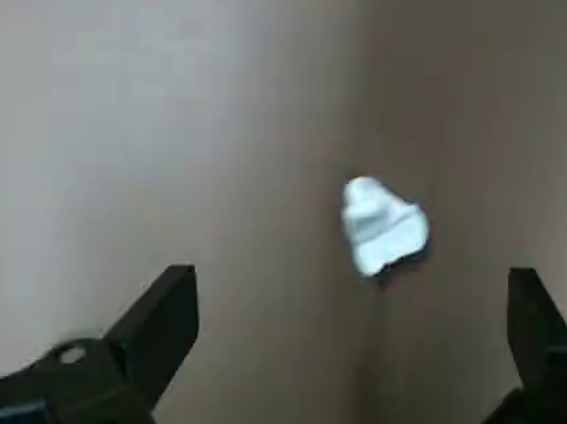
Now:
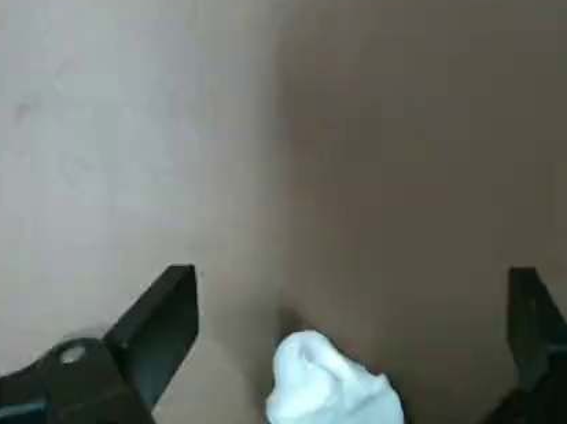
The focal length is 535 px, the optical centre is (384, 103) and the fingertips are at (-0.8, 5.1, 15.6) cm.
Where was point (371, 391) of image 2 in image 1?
[406, 211]
